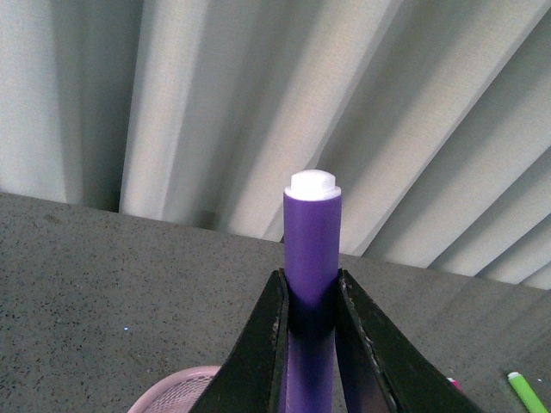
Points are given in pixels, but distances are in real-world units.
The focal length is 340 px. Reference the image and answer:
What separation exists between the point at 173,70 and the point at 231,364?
0.280 meters

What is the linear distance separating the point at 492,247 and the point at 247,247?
1.293 ft

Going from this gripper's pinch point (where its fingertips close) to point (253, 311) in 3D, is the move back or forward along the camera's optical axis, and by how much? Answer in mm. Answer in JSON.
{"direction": "back", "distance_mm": 23}

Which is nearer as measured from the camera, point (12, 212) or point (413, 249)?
point (12, 212)

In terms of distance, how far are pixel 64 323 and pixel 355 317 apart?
0.274 meters

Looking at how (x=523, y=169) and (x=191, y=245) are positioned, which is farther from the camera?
(x=523, y=169)

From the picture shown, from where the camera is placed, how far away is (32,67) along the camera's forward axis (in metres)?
0.266

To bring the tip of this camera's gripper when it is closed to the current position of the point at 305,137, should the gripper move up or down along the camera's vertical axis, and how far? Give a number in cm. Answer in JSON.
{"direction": "up", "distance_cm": 9.6}

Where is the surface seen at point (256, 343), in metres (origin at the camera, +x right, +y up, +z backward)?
(-0.004, -0.026, -0.068)

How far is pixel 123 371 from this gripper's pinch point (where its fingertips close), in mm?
222

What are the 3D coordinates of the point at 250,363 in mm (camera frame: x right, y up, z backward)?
(-5, -28, -64)

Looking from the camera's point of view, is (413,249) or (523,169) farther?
(413,249)

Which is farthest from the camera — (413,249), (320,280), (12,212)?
(413,249)

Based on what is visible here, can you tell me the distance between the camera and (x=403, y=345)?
0.069 metres

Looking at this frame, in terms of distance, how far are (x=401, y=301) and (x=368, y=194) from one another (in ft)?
0.516

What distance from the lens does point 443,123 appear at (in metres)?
0.360

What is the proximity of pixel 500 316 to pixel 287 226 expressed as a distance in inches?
23.04

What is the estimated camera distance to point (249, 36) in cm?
31.0

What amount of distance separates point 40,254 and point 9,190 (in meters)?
0.101

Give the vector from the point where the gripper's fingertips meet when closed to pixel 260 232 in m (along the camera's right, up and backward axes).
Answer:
(-0.028, -0.005, -0.330)

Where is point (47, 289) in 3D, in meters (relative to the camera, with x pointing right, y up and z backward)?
(-0.190, -0.065, -0.285)

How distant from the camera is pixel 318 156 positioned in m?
0.362

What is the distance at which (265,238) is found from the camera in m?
0.440

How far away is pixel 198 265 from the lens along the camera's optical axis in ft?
1.213

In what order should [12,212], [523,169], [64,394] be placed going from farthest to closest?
[523,169]
[12,212]
[64,394]

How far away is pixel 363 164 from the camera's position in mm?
421

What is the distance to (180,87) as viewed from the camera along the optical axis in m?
0.296
